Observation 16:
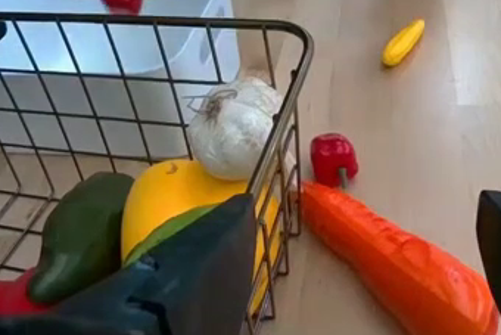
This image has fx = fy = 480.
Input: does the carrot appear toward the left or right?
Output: right
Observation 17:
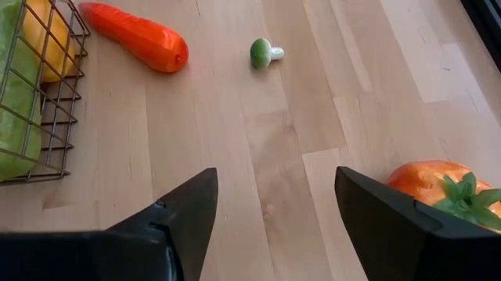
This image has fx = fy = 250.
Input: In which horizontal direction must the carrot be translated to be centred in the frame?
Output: right
